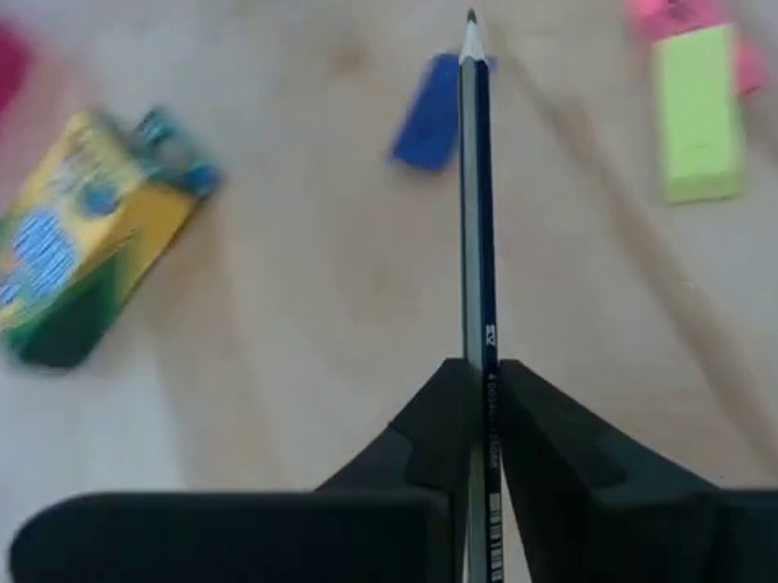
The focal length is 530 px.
* **the crayon box z-depth (centimetres):** 22
* **the dark blue pencil camera distance (centimetres):** 11
